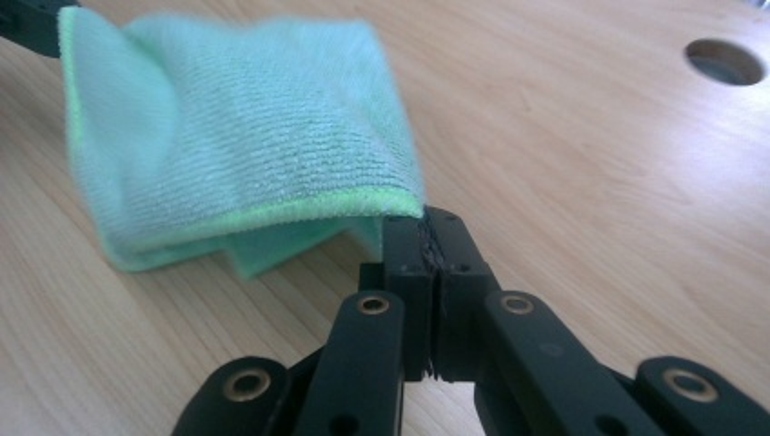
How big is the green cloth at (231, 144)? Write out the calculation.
Real size ≈ 13.4 cm
Opposite edges: (67, 137), (414, 153)
Size in the image = √((414 − 67)² + (153 − 137)²) = 347 px
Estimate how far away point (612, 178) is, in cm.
21.5
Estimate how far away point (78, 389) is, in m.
0.158
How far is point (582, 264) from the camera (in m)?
0.188
